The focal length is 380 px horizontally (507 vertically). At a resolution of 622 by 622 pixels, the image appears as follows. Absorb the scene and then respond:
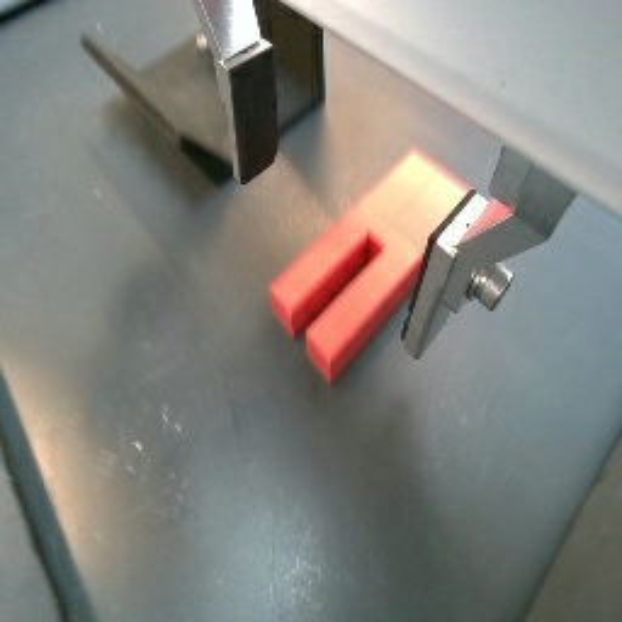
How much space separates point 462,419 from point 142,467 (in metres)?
0.132

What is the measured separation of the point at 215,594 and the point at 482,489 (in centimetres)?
10.2

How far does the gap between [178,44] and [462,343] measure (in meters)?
0.280

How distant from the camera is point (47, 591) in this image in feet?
0.418

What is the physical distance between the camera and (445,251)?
0.338 feet

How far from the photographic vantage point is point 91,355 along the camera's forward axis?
0.181m

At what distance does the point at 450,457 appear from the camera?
0.148 meters

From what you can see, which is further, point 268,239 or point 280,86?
point 280,86

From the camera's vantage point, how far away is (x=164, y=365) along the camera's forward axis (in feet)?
0.577

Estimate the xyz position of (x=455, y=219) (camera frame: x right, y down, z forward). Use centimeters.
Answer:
(4.3, -2.0, 10.7)

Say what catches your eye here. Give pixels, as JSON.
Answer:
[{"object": "bar", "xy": [368, 268]}]

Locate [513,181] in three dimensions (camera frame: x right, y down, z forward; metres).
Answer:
(0.049, -0.023, 0.088)

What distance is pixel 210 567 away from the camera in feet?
0.451

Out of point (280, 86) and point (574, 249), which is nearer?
point (574, 249)

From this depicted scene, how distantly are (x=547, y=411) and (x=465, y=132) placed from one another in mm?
139

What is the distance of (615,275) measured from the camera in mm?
179

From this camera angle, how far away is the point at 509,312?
175mm
